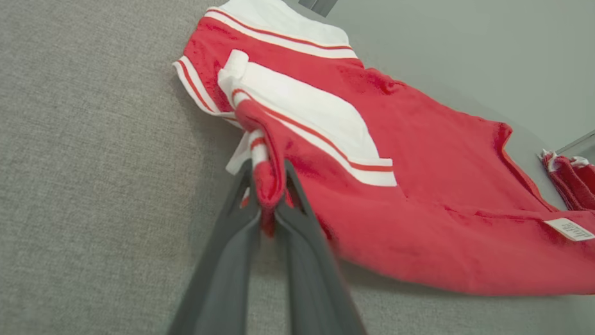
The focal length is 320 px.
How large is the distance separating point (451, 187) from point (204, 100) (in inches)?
9.47

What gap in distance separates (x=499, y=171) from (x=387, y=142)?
0.178 m

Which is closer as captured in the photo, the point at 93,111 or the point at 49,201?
the point at 49,201

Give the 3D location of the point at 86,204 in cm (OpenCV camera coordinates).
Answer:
(-10.1, 1.8, 13.9)

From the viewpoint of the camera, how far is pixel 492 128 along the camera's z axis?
1.448ft

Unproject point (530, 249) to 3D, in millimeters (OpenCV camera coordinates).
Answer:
(211, 74, 308)

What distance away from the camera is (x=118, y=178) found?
15.1 centimetres

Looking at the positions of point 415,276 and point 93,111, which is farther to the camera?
point 415,276

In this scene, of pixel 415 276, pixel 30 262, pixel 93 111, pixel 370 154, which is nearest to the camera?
pixel 30 262

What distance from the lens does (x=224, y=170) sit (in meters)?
0.188

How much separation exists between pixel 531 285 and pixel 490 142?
208 mm

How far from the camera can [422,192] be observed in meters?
0.280

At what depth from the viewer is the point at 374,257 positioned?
0.634ft

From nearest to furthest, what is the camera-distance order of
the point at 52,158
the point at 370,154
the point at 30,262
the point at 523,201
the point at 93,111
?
the point at 30,262 < the point at 52,158 < the point at 93,111 < the point at 370,154 < the point at 523,201

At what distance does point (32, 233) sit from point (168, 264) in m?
0.062

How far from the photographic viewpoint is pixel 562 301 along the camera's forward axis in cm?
33.1

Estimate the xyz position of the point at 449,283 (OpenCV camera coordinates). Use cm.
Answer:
(10.5, 8.0, 23.2)

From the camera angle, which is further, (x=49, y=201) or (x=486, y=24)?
(x=486, y=24)

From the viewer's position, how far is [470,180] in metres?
0.340

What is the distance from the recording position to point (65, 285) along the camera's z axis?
122 mm

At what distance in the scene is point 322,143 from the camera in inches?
8.56

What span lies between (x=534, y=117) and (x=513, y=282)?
38.24 inches

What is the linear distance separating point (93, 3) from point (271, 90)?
0.471 ft
